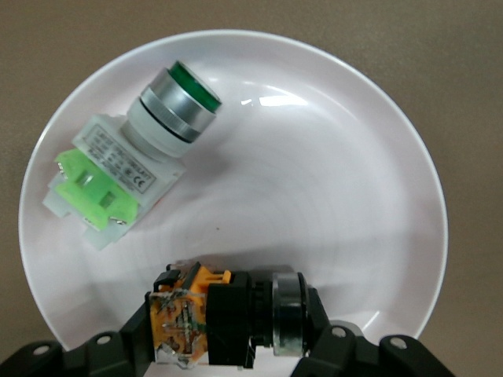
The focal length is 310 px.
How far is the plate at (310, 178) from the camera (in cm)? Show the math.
Physical size ≈ 17.1 cm
Opposite edges: (22, 191), (439, 183)
Size in the image = √((439 - 22)² + (191 - 183)²) = 417 px
Depth = focal length × physical size / size in the image = 310 × 17.1 / 417 = 12.7 cm
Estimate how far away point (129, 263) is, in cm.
14.9
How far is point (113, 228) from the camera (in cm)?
12.3
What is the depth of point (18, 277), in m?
0.16
